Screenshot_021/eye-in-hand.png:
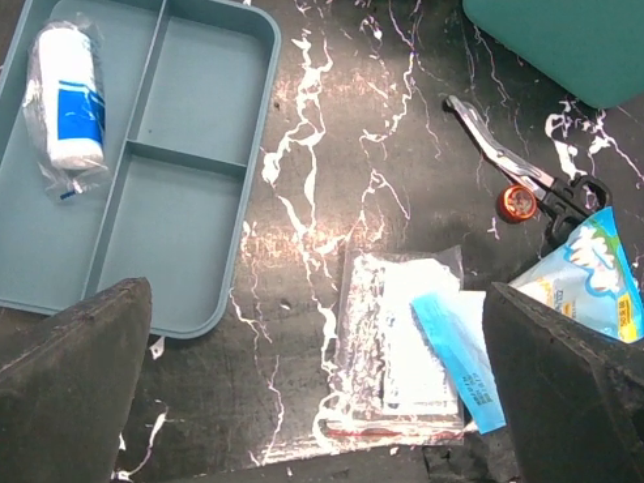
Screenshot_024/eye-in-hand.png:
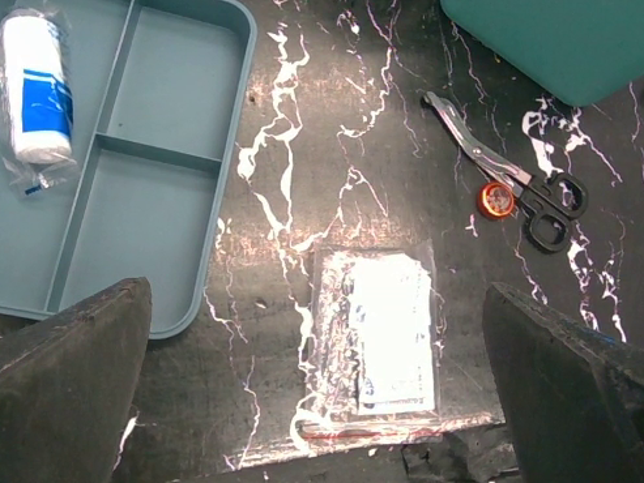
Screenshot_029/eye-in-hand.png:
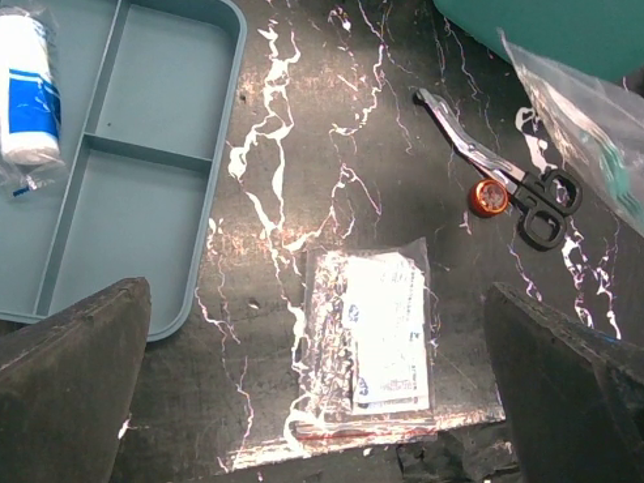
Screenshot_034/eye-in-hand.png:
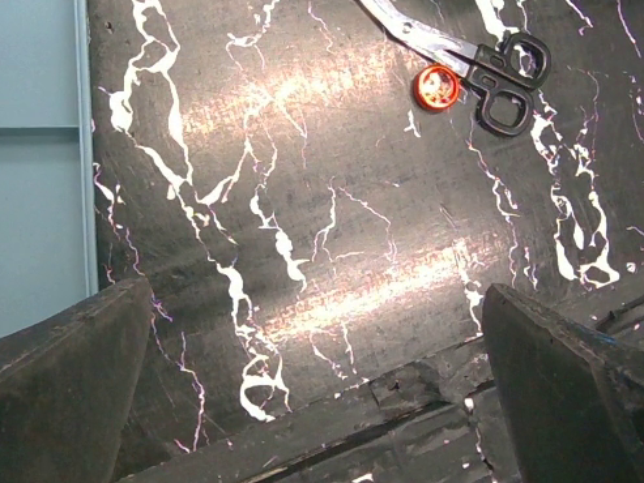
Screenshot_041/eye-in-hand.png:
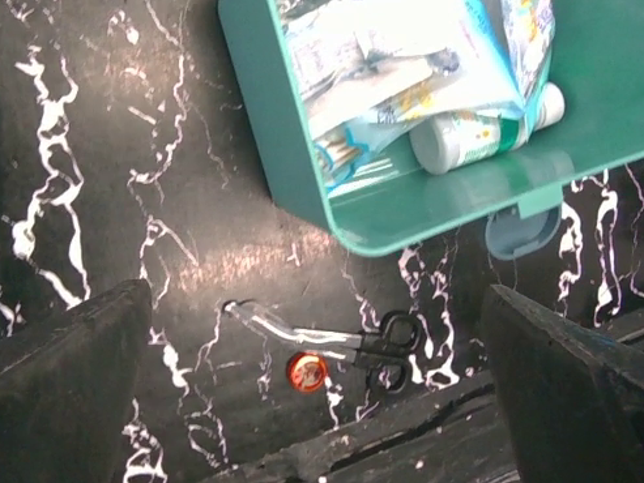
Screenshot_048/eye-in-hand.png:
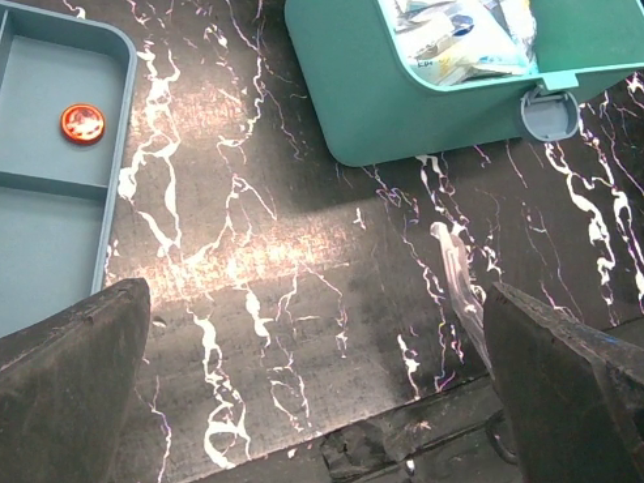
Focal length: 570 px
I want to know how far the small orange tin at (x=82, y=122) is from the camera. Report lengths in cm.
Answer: Roughly 34.9 cm from the viewpoint.
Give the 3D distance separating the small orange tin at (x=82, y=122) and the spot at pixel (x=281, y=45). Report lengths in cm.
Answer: I get 15.9 cm.
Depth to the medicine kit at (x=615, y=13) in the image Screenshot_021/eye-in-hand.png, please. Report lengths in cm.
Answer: Approximately 34.3 cm.
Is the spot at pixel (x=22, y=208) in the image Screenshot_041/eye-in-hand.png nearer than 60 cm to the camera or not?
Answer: Yes.
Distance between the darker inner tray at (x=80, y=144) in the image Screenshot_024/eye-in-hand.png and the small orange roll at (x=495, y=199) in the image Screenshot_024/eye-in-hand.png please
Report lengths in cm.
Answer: Best guess: 27.4 cm.
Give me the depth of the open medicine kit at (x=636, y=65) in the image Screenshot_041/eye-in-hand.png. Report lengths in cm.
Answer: That's 32.0 cm.
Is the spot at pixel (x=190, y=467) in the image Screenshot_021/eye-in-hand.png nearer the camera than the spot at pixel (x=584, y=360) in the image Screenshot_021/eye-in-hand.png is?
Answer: No.
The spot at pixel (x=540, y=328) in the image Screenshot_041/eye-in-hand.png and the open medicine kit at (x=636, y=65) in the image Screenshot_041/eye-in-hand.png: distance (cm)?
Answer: Approximately 27.6 cm.
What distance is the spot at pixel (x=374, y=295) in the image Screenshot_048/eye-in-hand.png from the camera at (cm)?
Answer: The spot at pixel (x=374, y=295) in the image Screenshot_048/eye-in-hand.png sits about 39.6 cm away.
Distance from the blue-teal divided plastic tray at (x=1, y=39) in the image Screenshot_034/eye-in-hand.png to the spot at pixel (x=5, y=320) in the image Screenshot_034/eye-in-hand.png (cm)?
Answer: Looks like 14.2 cm.
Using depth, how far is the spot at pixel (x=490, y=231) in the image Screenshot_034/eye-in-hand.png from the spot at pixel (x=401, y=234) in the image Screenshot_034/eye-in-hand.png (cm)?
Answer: They're about 5.6 cm apart.
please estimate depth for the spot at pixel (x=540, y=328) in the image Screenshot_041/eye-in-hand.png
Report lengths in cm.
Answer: Maybe 11.2 cm.
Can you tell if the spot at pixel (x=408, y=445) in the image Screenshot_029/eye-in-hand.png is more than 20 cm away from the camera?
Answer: Yes.
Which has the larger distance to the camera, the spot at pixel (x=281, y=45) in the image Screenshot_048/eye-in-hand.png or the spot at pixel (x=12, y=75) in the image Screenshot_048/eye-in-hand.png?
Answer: The spot at pixel (x=281, y=45) in the image Screenshot_048/eye-in-hand.png is more distant.
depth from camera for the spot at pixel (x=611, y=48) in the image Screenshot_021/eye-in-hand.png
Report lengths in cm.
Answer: I'd estimate 36.8 cm.
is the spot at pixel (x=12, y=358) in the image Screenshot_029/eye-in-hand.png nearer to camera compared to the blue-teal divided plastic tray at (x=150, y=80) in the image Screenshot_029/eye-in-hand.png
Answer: Yes.
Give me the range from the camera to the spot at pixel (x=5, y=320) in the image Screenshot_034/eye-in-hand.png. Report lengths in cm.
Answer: About 28.5 cm from the camera.
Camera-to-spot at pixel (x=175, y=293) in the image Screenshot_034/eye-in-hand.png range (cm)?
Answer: Close to 30.3 cm.
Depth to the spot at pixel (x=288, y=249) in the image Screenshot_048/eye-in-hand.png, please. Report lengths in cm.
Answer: Roughly 38.3 cm from the viewpoint.
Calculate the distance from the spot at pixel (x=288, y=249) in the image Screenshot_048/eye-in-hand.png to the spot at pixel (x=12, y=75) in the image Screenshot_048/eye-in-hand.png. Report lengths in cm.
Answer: approx 20.6 cm
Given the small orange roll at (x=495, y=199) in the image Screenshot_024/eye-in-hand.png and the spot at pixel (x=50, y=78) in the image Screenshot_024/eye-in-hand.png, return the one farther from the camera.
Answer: My answer is the small orange roll at (x=495, y=199) in the image Screenshot_024/eye-in-hand.png.
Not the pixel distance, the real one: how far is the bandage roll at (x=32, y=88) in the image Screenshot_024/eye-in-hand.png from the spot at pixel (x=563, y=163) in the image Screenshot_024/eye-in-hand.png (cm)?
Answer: Close to 36.1 cm.
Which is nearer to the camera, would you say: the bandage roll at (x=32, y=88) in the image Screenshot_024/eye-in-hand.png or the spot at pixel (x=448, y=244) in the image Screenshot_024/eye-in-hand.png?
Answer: The bandage roll at (x=32, y=88) in the image Screenshot_024/eye-in-hand.png is the nearer one.
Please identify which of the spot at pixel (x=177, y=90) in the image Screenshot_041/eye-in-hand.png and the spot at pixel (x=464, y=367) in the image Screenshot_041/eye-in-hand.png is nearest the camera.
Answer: That's the spot at pixel (x=177, y=90) in the image Screenshot_041/eye-in-hand.png.
